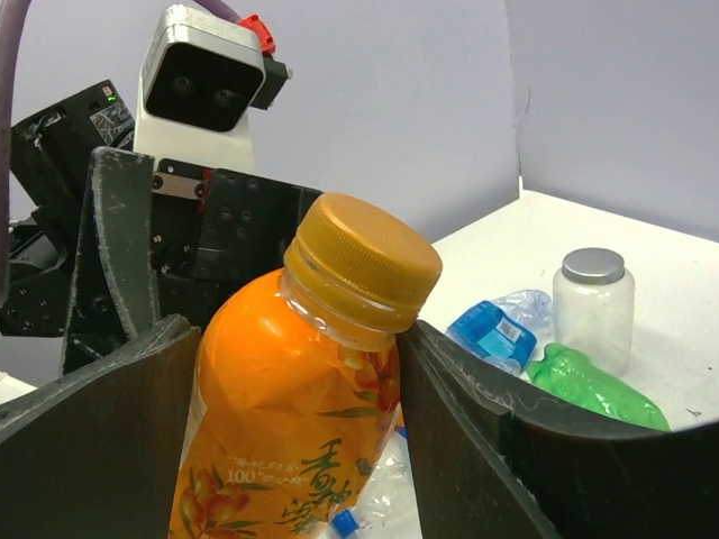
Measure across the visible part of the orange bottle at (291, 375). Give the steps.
Actual size ≈ 5.7 cm
Edges: (199, 348), (398, 408)
Apparent size = √((398 - 199)² + (408 - 348)²) = 208 px
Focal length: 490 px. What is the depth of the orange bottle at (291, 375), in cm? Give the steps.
Distance = focal length · actual size / apparent size = 490 · 5.7 / 208 = 13.4 cm
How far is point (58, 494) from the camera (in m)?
0.07
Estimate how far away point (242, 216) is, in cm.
21.8
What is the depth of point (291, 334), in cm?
12.4
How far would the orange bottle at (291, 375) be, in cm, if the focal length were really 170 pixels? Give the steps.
Distance = focal length · actual size / apparent size = 170 · 5.7 / 208 = 4.7 cm
